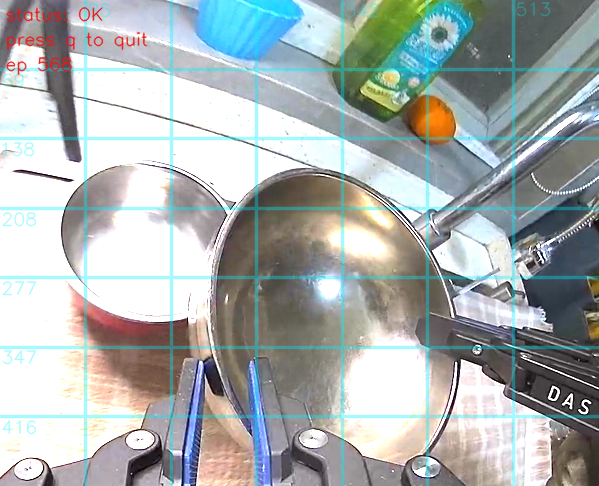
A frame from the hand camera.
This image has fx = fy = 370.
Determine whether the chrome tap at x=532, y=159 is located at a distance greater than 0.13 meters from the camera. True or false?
True.

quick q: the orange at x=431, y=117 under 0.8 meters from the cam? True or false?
True.

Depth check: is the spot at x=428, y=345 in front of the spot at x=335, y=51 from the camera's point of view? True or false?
True.

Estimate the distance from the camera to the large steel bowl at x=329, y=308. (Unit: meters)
Approx. 0.192 meters.

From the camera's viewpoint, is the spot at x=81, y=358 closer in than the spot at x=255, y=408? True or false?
False.

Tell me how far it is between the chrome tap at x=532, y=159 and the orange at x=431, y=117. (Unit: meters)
Approx. 0.208 meters.

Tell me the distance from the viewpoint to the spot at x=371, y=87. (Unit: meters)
Approx. 0.386 meters.

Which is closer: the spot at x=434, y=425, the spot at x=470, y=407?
The spot at x=434, y=425.

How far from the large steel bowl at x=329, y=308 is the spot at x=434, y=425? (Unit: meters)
Approx. 0.083 meters.

